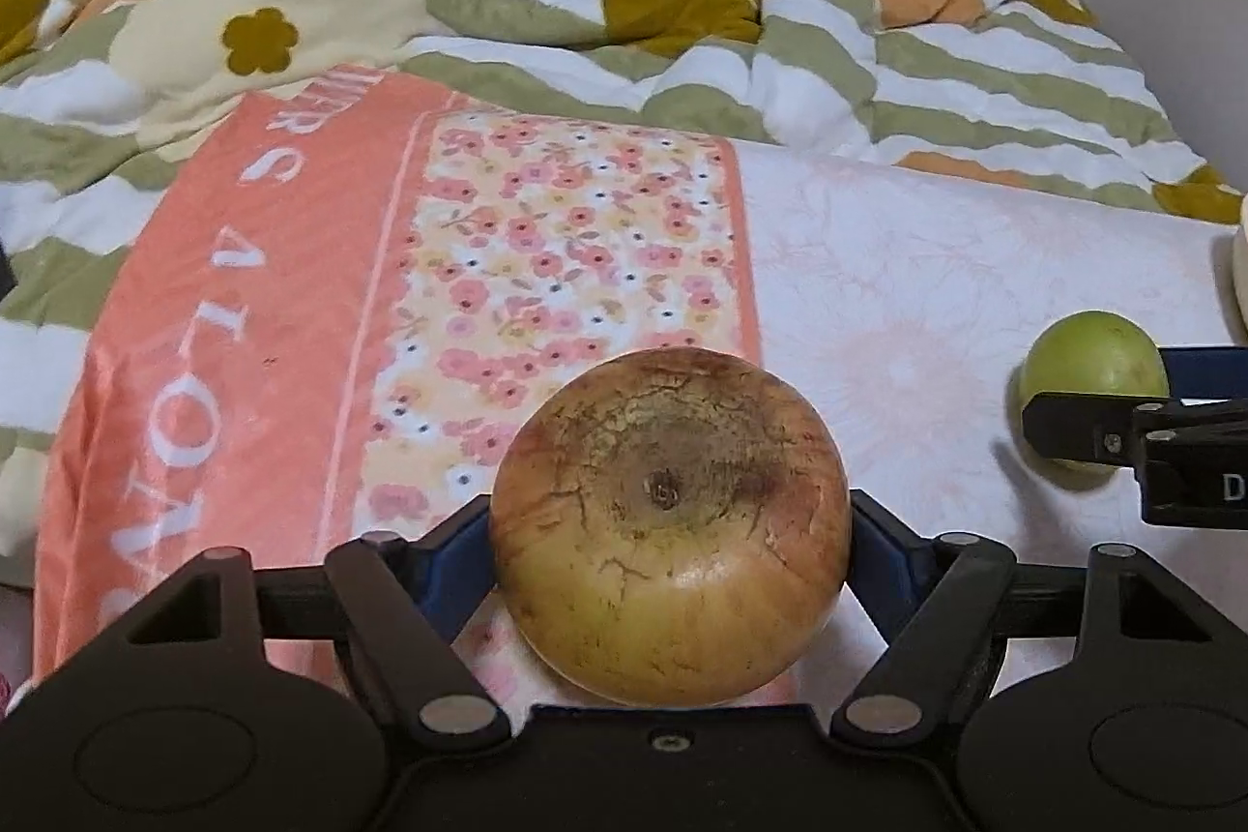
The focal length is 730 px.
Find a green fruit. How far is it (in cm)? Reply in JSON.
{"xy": [1093, 370], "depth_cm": 18.8}
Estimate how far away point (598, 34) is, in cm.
58.3
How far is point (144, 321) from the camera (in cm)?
16.0
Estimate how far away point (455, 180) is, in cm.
22.5
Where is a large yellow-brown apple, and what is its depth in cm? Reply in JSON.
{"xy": [667, 524], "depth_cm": 11.5}
